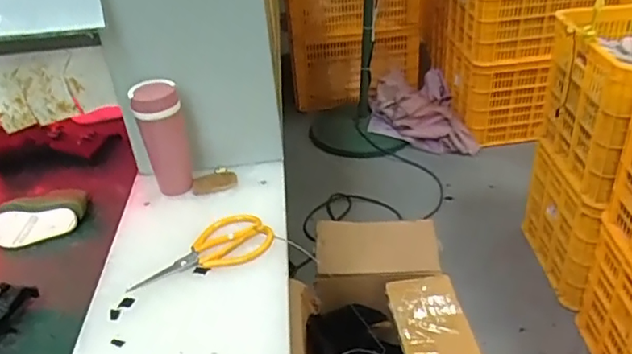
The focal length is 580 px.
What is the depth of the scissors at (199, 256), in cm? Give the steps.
Opposite edges: (128, 287), (263, 253)
True span across the line of sight: about 18.5 cm
Span in pixels = sqrt((263 - 128)^2 + (287 - 253)^2) = 139 px
Distance from the camera = focal length * true span / span in pixels = 580 * 18.5 / 139 = 77.2 cm
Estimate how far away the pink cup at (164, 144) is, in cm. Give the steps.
Opposite edges: (148, 80), (182, 194)
True span across the line of sight: about 17.8 cm
Span in pixels = sqrt((182 - 148)^2 + (194 - 80)^2) = 119 px
Distance from the camera = focal length * true span / span in pixels = 580 * 17.8 / 119 = 86.8 cm
